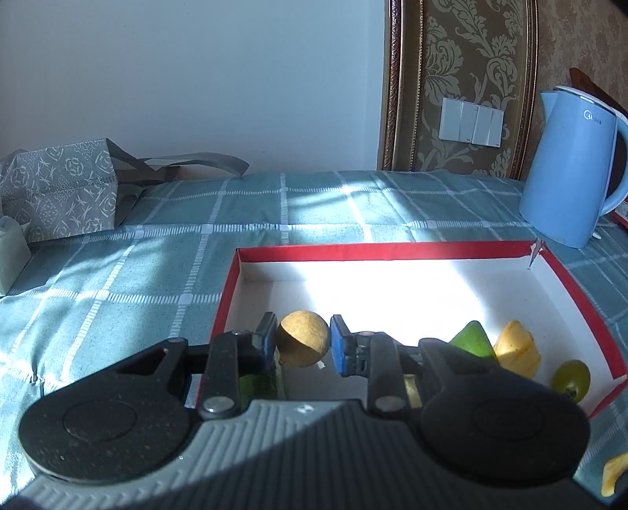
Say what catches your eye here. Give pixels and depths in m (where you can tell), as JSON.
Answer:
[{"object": "patterned grey bag", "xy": [59, 188], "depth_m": 0.283}, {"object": "small round tan fruit", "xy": [303, 338], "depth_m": 0.129}, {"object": "tissue pack", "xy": [11, 255]}, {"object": "red box", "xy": [392, 248], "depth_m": 0.246}]

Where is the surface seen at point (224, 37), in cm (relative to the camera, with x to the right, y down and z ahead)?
(-15.1, -39.8, 42.9)

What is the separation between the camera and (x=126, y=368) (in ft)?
0.223

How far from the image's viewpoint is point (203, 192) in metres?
0.405

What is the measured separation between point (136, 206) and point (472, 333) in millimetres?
422

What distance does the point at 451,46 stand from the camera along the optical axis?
0.416 metres

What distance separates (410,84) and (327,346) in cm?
51.1

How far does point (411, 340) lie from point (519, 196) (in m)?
0.438

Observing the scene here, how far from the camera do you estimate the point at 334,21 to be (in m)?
0.420

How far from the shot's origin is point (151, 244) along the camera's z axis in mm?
298

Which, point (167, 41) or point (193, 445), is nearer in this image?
point (193, 445)

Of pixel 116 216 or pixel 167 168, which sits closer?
pixel 116 216

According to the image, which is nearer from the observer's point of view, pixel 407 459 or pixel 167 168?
pixel 407 459

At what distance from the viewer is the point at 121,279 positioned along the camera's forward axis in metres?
0.250

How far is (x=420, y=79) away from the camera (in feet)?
1.473

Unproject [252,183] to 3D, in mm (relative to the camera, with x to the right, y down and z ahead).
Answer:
(-79, -98, 430)

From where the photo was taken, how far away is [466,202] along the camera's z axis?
1.328 feet
